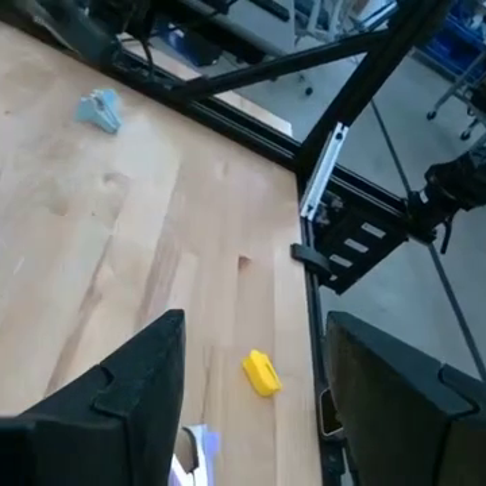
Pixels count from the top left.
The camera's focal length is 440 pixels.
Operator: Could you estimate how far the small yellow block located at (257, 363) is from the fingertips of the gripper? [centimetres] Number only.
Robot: 29.0
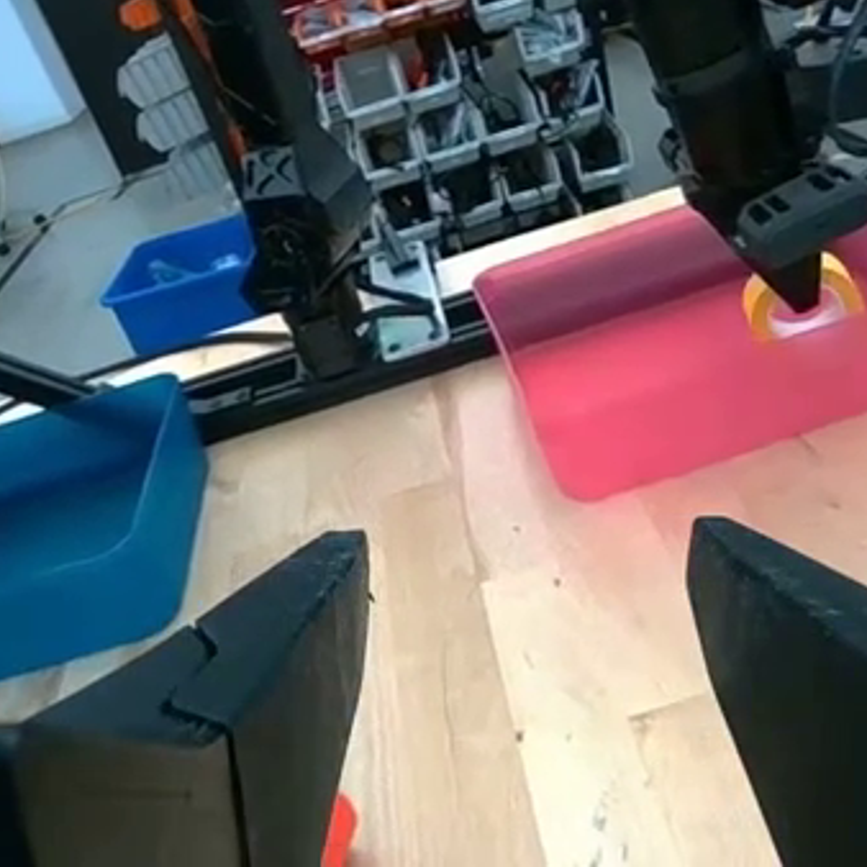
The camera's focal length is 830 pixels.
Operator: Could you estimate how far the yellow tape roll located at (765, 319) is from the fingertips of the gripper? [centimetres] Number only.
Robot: 40.4
